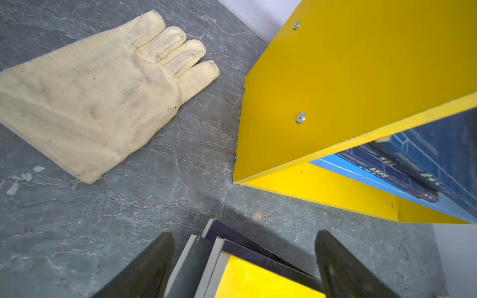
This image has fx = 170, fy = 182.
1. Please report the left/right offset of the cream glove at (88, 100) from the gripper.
Should be 6.8 in to the left.
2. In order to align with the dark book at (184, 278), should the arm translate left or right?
From what I can see, left.
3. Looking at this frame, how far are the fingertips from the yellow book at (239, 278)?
Close to 3.2 in.
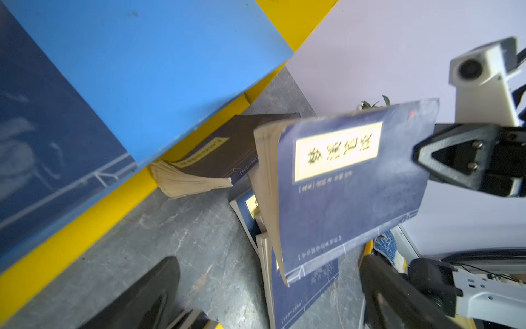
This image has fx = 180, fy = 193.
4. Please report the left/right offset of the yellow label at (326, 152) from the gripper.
Should be 1.8 in to the right.
